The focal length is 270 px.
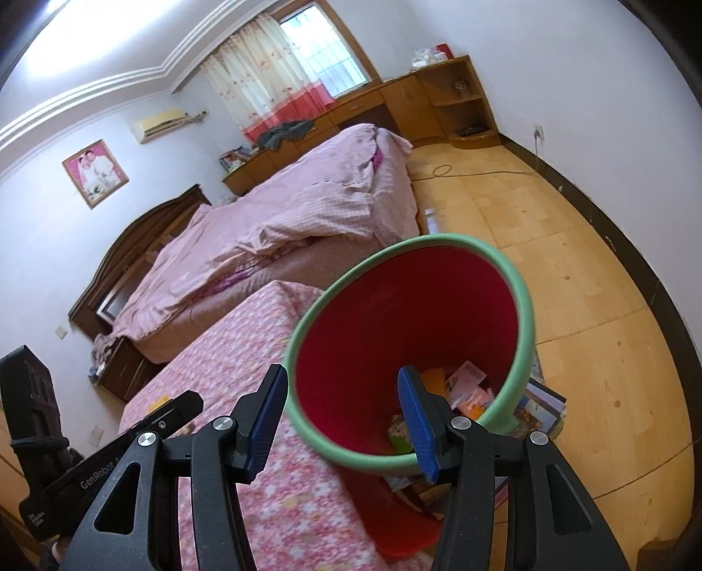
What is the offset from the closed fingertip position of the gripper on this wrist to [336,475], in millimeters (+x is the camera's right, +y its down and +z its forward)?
(-8, 108, 62)

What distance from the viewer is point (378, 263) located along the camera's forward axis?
32.4 cm

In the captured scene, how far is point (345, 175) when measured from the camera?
0.930 m

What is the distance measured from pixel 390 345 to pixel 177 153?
349.0 centimetres

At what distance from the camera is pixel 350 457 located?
0.575 ft

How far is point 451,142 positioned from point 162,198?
9.747 ft

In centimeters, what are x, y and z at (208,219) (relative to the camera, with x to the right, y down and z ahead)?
(-131.1, -78.1, 229.9)

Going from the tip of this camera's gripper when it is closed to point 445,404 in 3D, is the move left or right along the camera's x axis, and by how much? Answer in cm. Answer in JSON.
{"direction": "right", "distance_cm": 3.5}

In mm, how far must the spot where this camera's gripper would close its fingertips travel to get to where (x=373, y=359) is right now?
258

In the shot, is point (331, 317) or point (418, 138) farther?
point (418, 138)

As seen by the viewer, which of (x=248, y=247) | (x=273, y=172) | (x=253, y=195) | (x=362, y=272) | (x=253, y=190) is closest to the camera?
(x=362, y=272)

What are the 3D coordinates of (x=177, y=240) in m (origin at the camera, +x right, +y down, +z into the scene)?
(-1.529, -0.545, 2.101)

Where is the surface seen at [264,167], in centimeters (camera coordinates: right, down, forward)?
(-98.7, -162.9, 294.4)

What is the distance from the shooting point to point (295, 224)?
0.735m

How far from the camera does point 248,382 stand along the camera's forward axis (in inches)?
12.44

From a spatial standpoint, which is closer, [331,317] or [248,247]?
[331,317]

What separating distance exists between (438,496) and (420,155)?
265.8 cm

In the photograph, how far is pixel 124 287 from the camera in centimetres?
172.0

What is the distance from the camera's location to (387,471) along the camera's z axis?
0.164 metres

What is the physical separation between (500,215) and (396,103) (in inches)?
73.35

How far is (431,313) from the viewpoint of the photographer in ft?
1.167

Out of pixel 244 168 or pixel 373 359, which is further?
pixel 244 168

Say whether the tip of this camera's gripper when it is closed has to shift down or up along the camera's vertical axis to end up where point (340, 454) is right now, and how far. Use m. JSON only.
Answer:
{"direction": "down", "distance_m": 0.079}

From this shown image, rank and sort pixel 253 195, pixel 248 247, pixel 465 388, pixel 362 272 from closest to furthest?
pixel 362 272, pixel 465 388, pixel 248 247, pixel 253 195

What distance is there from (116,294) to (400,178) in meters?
2.245

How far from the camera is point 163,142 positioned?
2284 millimetres

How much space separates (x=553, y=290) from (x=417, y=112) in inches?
89.49
